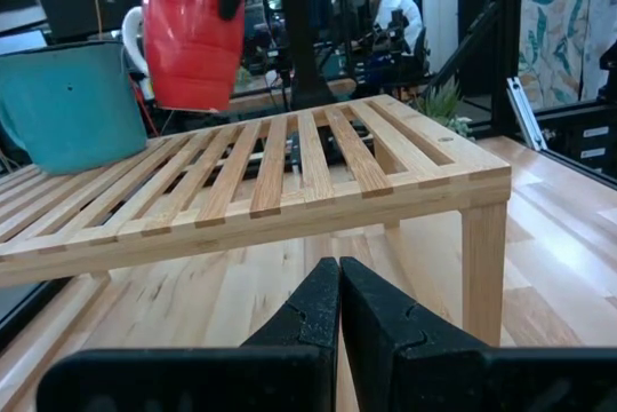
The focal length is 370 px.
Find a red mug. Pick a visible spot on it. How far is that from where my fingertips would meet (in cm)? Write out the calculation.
Where the fingertips would meet: at (336, 274), depth ≈ 11.0 cm
Red mug: at (190, 52), depth ≈ 30.5 cm
Forward = object depth − fingertip depth = 30.5 − 11.0 = 19.5 cm
Right of the fingertips ≈ -10.3 cm
Down from the fingertips ≈ -14.9 cm
Straight-line distance = √(forward² + right² + down²) = √(19.5² + (-10.3)² + (-14.9)²) = 26.6 cm
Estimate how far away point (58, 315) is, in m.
0.476
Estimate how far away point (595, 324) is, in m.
0.309
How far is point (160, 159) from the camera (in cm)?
31.9
